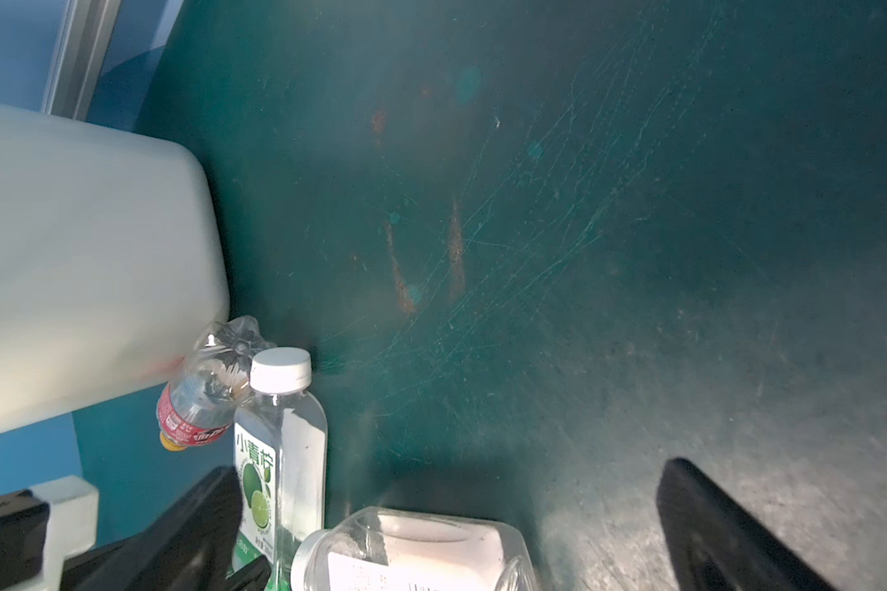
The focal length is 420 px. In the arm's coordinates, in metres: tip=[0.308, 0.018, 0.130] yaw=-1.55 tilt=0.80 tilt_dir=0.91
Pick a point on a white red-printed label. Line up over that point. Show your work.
White red-printed label: at (192, 436)
Where the gripper would land: (598, 366)
Error right in the picture ≈ -0.293 m
Error up in the picture ≈ -0.089 m
Picture right, in the arm's axes = (cos(yaw), sin(yaw)) = (cos(-1.55), sin(-1.55)) = (0.021, -1.000)
Picture up, in the arm's axes = (-sin(yaw), cos(yaw)) = (1.000, 0.021)
Move = error right × picture right + error up × picture up = -0.293 × (0.021, -1.000) + (-0.089) × (1.000, 0.021) = (-0.095, 0.291) m
New position = tip + move = (0.308, 0.018) + (-0.095, 0.291) = (0.213, 0.309) m
Length of the move = √((-0.095)² + 0.291²) = 0.306 m
Already lined up (within 0.02 m)? 0.306 ≥ 0.02, so no
